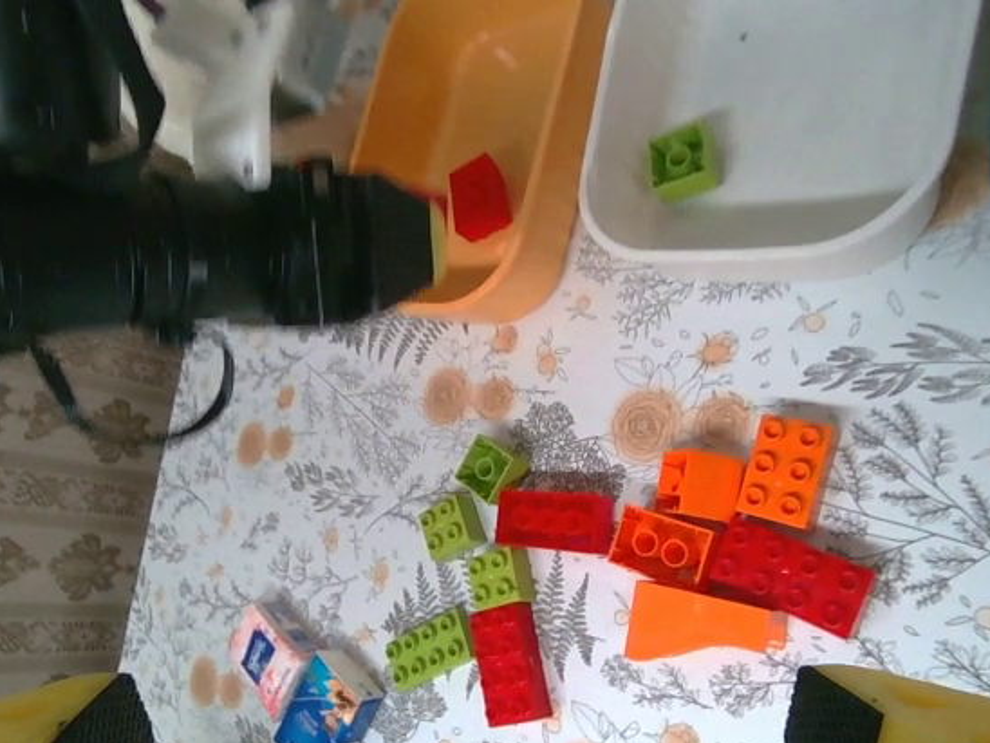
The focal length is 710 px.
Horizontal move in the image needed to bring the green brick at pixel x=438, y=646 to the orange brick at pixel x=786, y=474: right.
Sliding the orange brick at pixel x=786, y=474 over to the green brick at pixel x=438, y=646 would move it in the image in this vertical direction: down.
